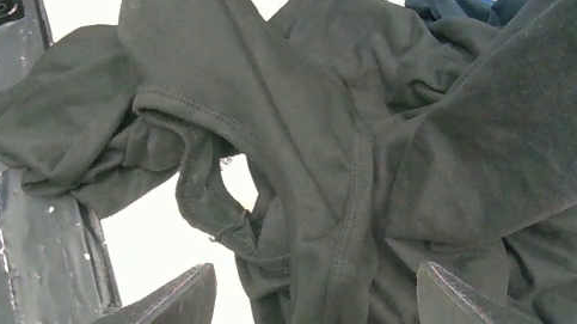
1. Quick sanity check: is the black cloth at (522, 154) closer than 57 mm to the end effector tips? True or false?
false
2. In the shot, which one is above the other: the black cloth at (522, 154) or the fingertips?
the black cloth at (522, 154)
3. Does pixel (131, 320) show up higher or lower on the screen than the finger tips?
lower
